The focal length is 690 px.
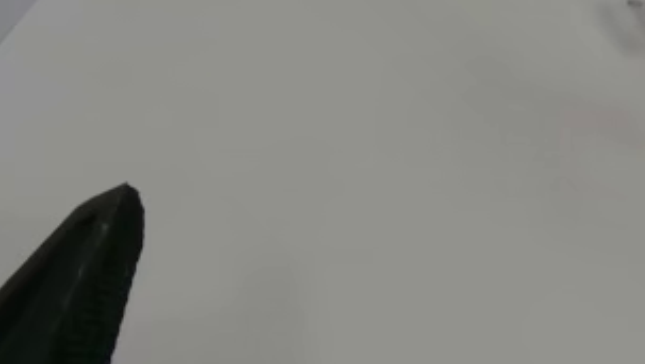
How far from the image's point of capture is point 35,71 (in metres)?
0.469

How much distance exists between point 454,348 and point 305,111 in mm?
187

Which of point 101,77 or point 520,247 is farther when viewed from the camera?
point 101,77

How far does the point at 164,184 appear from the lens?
1.210ft

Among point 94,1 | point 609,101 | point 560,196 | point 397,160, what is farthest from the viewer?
point 94,1

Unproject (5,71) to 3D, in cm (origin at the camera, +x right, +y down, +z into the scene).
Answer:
(-21.2, -7.3, 47.1)

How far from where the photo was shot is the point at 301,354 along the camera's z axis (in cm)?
27.9

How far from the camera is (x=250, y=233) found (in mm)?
337

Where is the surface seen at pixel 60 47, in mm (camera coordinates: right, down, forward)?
(-182, -93, 492)

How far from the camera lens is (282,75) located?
17.71 inches

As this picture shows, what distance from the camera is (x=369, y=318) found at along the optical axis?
29.2 cm

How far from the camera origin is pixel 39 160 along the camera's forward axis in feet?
1.284

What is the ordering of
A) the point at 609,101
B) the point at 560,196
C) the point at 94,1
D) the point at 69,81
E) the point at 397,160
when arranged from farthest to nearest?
the point at 94,1 → the point at 69,81 → the point at 609,101 → the point at 397,160 → the point at 560,196

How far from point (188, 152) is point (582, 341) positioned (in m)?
0.230

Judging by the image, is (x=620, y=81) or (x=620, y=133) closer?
(x=620, y=133)

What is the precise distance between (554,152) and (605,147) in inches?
1.14

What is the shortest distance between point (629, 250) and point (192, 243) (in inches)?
8.12

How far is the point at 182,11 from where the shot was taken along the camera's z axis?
1.722ft

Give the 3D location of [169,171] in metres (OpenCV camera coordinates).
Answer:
(-0.083, -0.005, 0.377)

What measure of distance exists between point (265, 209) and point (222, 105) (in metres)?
0.103

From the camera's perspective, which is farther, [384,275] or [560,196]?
[560,196]

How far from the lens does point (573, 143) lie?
1.240 ft

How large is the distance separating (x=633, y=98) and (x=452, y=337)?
0.216 metres
